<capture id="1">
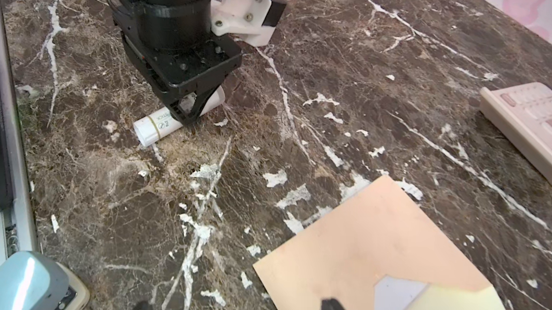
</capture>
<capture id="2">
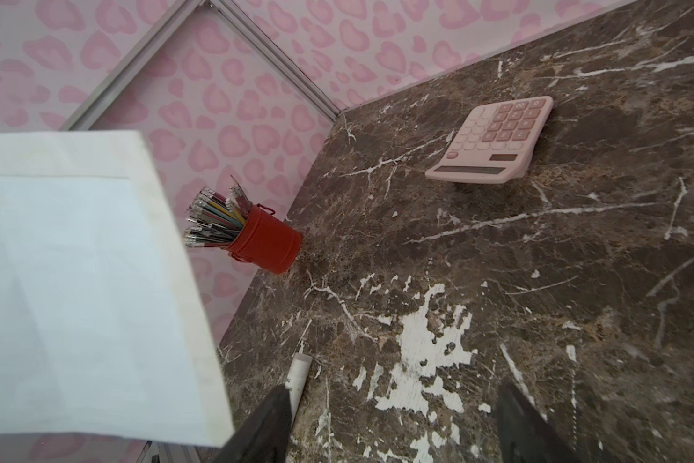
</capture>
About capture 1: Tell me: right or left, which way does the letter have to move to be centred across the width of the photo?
Left.

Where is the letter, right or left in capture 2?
Left.

